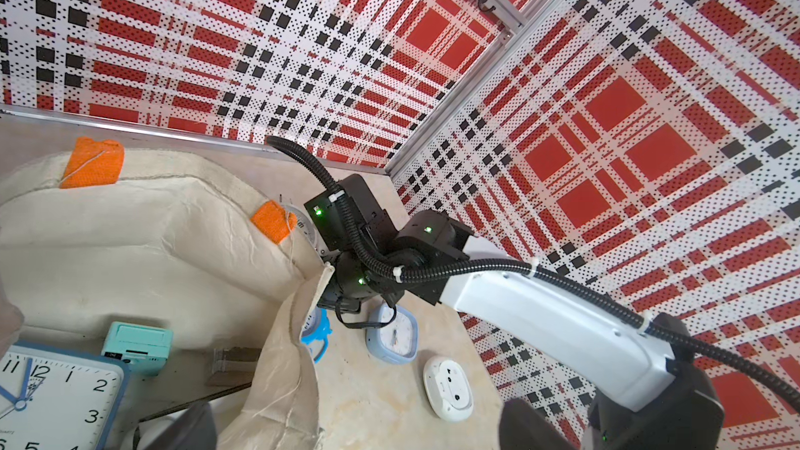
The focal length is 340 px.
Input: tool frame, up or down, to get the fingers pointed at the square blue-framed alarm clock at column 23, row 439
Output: Down.
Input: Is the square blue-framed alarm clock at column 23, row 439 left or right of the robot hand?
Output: Left.
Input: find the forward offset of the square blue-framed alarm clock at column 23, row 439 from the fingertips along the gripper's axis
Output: 12.1 centimeters.
